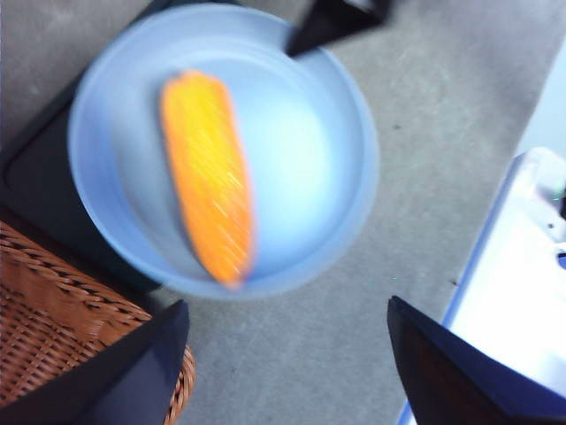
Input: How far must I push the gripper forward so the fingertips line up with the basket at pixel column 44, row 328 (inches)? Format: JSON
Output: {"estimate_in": 5.5}
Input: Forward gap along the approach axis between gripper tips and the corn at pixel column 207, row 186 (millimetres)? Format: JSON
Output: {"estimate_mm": 129}
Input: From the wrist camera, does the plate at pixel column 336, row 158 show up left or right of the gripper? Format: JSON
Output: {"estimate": "right"}
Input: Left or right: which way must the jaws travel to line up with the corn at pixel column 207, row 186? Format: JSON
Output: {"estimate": "left"}
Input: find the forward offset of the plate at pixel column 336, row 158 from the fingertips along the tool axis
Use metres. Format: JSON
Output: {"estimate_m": 0.209}
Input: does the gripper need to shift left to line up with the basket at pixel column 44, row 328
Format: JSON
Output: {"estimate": true}
